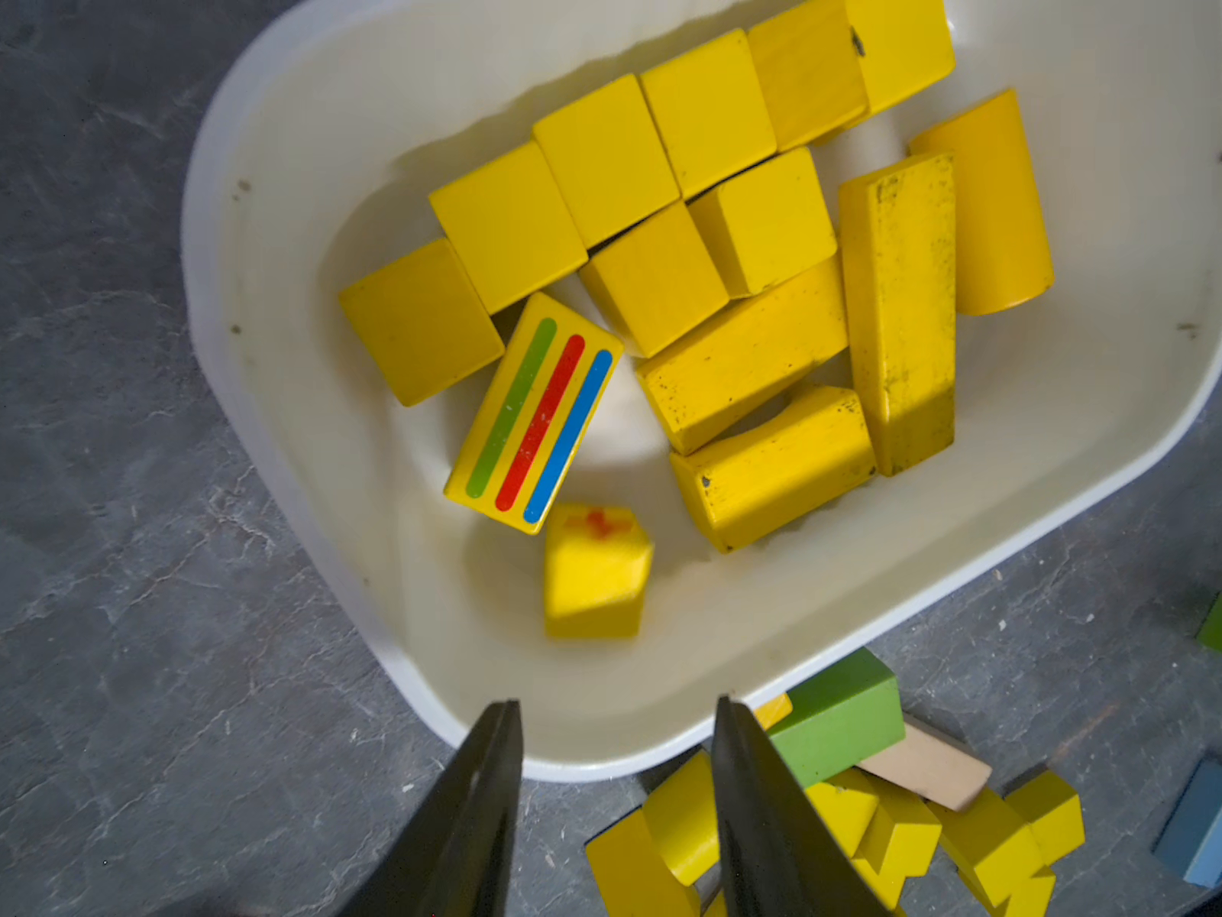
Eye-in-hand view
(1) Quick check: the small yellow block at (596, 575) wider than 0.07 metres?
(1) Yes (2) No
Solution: 2
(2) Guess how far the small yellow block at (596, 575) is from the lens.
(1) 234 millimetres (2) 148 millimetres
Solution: 2
